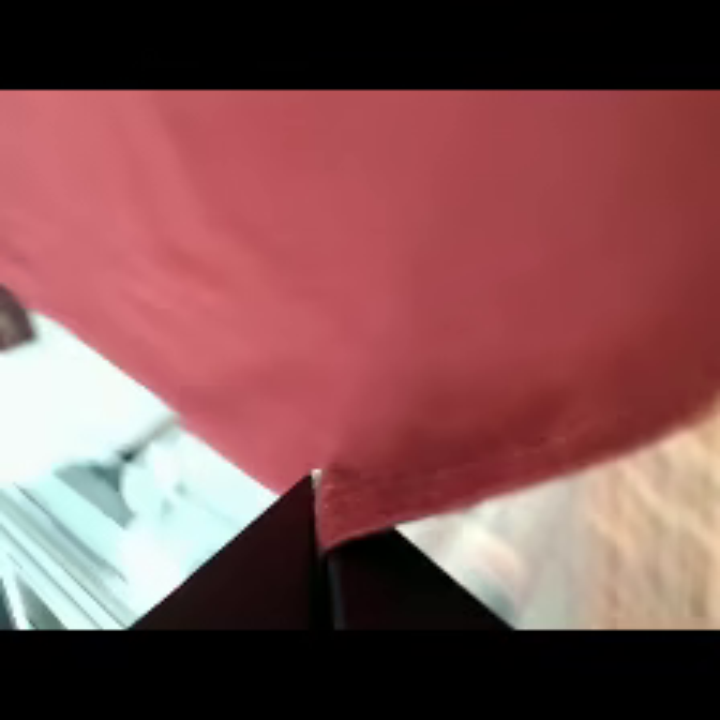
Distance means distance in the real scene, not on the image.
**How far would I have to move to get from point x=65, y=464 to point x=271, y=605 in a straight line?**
42.6 cm

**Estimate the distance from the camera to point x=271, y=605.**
12.7 cm or so.

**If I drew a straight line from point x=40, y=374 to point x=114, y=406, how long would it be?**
Close to 10.9 cm.

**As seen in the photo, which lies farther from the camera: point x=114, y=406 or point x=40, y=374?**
I think point x=40, y=374.

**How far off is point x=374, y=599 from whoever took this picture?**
That's 12.9 cm.

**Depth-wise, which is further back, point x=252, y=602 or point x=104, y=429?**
Farther: point x=104, y=429

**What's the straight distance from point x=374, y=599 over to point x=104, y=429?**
Somewhere around 34.3 cm.

